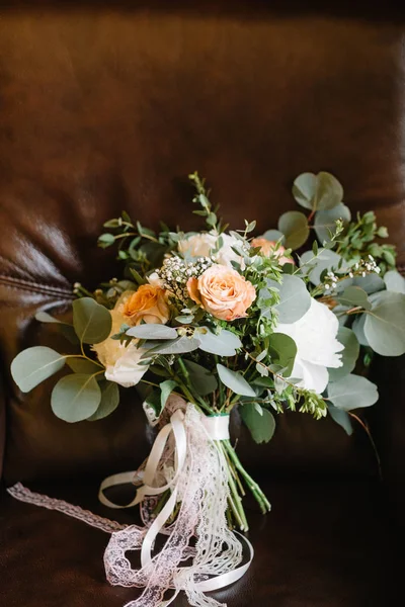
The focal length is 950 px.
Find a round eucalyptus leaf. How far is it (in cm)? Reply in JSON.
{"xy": [35, 366], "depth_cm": 110.4}
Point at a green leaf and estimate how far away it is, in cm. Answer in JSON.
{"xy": [172, 346], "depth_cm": 98.4}
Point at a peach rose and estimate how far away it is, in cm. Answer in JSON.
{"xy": [222, 292], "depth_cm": 96.6}
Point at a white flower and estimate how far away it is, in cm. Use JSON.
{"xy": [314, 346], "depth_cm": 104.5}
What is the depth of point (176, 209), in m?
1.249
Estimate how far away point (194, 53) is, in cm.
123.8
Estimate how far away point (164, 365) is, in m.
1.043
